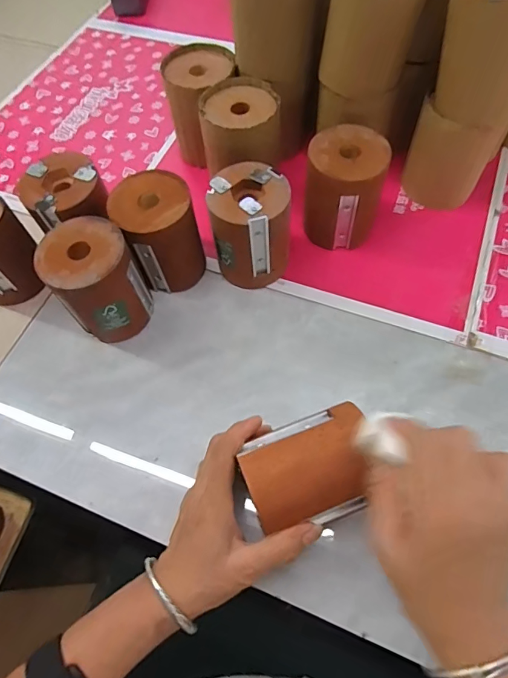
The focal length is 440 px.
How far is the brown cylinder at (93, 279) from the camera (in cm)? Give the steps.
Edges: (56, 226), (143, 329)
Real size ≈ 13.2 cm
Size in the image = √((143 − 56)² + (329 − 226)²) = 135 px
Distance = focal length × real size / size in the image = 440 × 13.2 / 135 = 43.0 cm
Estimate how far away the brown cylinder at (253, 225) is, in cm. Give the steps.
Edges: (250, 161), (250, 290)
Real size ≈ 13.2 cm
Size in the image = 290 − 161 = 129 px
Distance = focal length × real size / size in the image = 440 × 13.2 / 129 = 45.0 cm
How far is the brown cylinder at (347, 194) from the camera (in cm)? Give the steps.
Edges: (358, 125), (324, 248)
Real size ≈ 13.6 cm
Size in the image = √((358 − 324)² + (248 − 125)²) = 128 px
Distance = focal length × real size / size in the image = 440 × 13.6 / 128 = 46.8 cm
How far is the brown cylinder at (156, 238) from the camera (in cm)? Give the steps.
Edges: (129, 175), (195, 285)
Real size ≈ 13.2 cm
Size in the image = √((195 − 129)² + (285 − 175)²) = 128 px
Distance = focal length × real size / size in the image = 440 × 13.2 / 128 = 45.4 cm
